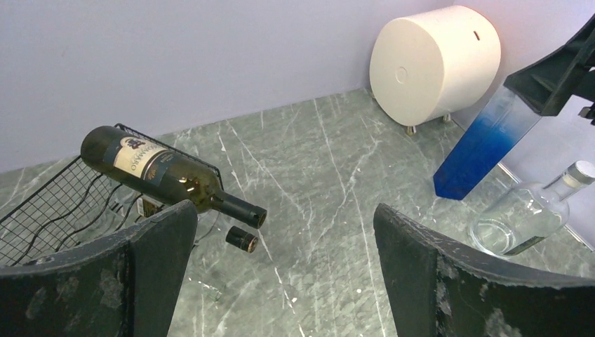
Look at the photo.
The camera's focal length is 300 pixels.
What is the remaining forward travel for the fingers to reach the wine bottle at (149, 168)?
Roughly 0.184 m ahead of the tips.
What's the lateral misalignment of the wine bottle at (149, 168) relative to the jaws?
My estimate is 0.199 m to the left.
